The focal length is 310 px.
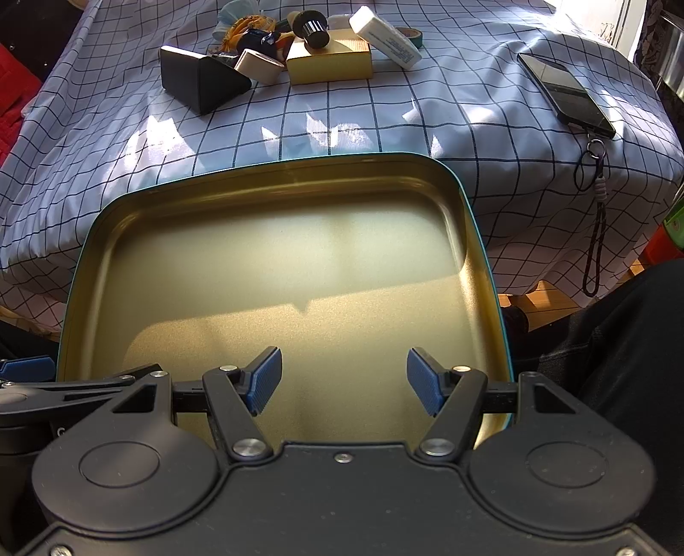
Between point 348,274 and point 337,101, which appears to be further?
point 337,101

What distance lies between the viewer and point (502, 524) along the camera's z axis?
0.03 metres

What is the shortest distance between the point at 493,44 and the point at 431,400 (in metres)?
0.45

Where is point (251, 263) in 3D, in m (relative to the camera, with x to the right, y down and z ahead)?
(-0.064, -0.011, 0.216)

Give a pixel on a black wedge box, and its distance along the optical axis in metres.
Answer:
(200, 84), 0.249 metres

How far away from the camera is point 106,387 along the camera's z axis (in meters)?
0.10

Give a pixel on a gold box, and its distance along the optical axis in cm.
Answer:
[329,61], 26.0 cm

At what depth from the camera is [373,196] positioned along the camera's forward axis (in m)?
0.23

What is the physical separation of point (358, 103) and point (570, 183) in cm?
21.0

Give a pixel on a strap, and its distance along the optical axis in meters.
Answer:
(600, 191), 0.224 meters

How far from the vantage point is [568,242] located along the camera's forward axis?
32.1cm

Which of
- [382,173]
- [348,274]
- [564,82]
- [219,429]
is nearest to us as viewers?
[219,429]

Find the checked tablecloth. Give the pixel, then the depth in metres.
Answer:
(364, 111), 0.249 metres

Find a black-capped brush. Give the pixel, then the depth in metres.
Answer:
(311, 28), 0.245 metres

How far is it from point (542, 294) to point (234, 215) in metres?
0.59

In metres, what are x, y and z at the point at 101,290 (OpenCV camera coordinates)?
(-0.206, 0.010, 0.214)

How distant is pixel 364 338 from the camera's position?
18.9 cm

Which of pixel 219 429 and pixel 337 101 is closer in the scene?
pixel 219 429

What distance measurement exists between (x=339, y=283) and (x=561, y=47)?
0.47 m

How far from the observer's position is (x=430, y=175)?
8.62 inches

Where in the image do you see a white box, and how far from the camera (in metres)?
[384,36], 0.244 metres

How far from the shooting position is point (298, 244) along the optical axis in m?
0.22

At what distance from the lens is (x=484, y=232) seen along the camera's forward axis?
303mm
